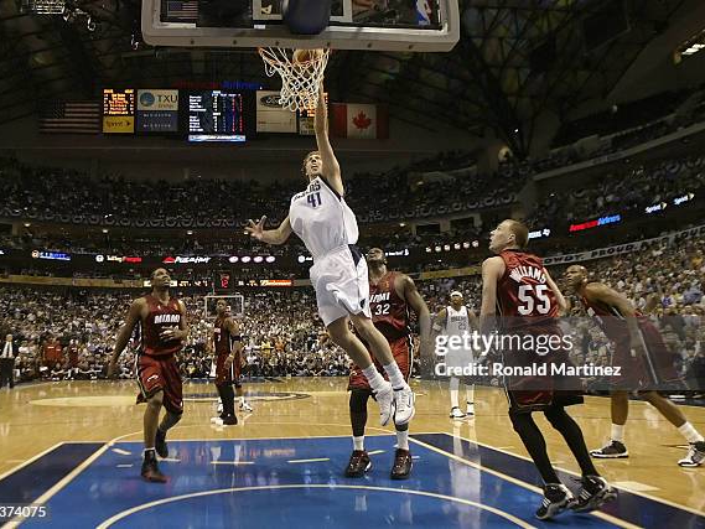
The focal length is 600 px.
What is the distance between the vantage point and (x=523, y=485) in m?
4.97

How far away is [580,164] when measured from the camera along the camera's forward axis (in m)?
32.6

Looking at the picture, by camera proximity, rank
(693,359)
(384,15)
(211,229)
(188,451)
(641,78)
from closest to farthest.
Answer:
(384,15) → (188,451) → (693,359) → (641,78) → (211,229)

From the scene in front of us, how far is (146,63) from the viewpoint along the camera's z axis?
33769 mm

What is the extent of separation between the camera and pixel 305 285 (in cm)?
3875

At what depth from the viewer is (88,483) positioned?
5103mm

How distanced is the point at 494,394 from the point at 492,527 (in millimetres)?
13707

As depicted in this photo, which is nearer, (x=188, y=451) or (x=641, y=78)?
(x=188, y=451)

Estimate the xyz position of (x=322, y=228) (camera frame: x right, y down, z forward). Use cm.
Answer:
(-24, -29, 483)

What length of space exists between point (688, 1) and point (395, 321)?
30.1 m

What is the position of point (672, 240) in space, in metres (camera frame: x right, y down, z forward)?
(13.53, -1.00, 25.28)

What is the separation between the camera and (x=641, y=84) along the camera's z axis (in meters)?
32.7

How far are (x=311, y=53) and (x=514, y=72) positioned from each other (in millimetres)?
30445

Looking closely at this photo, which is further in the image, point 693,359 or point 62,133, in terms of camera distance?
point 62,133

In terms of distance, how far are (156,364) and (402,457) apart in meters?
2.56

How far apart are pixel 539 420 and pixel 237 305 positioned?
20.1m

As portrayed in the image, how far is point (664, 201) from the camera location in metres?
26.1

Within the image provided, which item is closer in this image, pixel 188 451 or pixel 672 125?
pixel 188 451

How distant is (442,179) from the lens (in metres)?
41.5

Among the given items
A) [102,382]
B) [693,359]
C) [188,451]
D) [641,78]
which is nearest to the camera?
[188,451]

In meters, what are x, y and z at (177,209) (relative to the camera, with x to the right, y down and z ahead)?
(-11.63, -3.63, 39.74)

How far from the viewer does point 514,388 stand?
4228mm

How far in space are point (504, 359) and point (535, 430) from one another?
53cm
